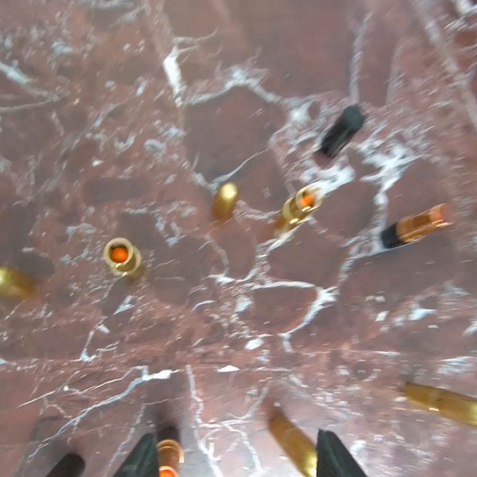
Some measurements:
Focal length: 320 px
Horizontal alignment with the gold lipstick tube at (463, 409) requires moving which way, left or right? right
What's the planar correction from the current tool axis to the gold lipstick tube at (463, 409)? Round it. right 6 inches; down 4 inches
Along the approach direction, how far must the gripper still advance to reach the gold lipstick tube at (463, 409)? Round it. 4 inches
